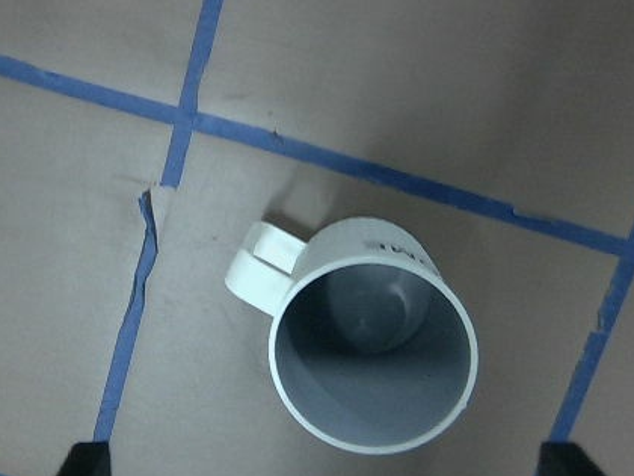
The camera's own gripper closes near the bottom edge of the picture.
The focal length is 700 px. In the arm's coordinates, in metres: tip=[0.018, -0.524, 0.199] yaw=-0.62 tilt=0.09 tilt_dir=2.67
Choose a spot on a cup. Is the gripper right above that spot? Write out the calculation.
Cup: pixel (373, 355)
Where the gripper would land: (326, 265)
Gap right in the image ~ 0.025 m
Gap up in the image ~ -0.049 m
Image right, in the arm's axes = (cos(yaw), sin(yaw)) = (cos(-0.62), sin(-0.62)) = (0.814, -0.581)
Image up, in the arm's axes = (-sin(yaw), cos(yaw)) = (0.581, 0.814)
Move = gap right * image right + gap up * image up = 0.025 * (0.814, -0.581) + (-0.049) * (0.581, 0.814) = (-0.008, -0.054) m
New position = tip + move = (0.018, -0.524) + (-0.008, -0.054) = (0.010, -0.578) m
Length of the move = sqrt((-0.008)**2 + (-0.054)**2) = 0.055 m
Lined up (within 0.02 m)? 0.055 >= 0.02, so no
